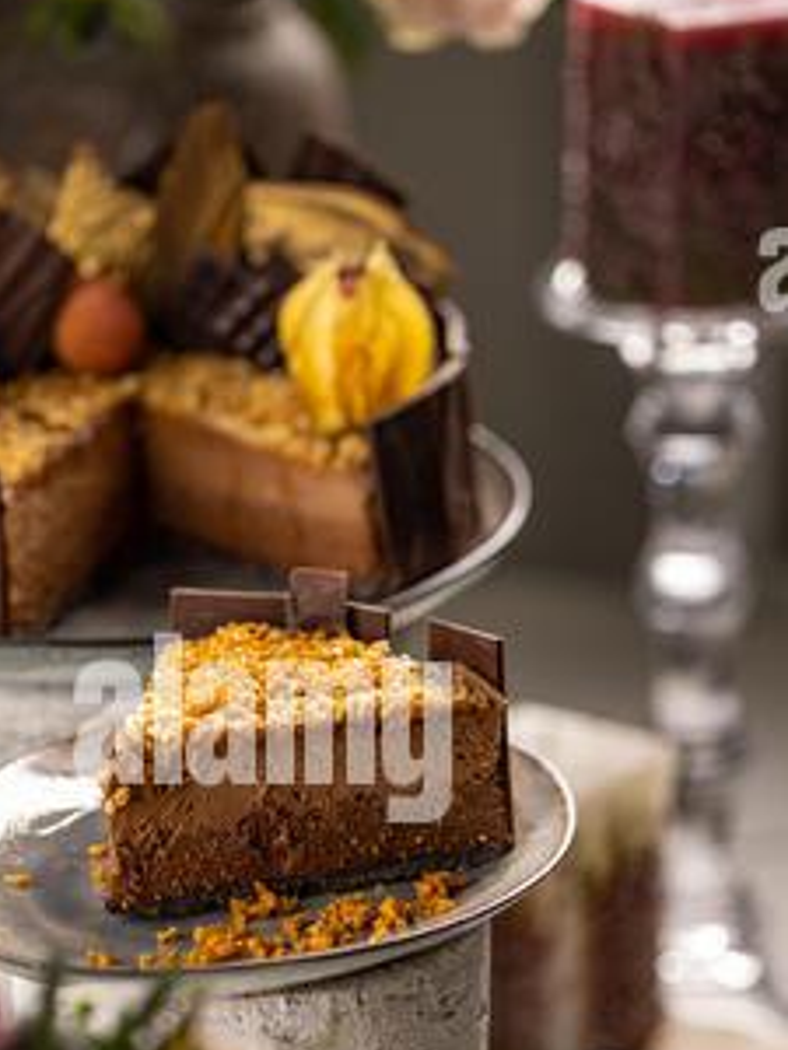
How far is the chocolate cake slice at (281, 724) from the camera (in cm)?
127.3
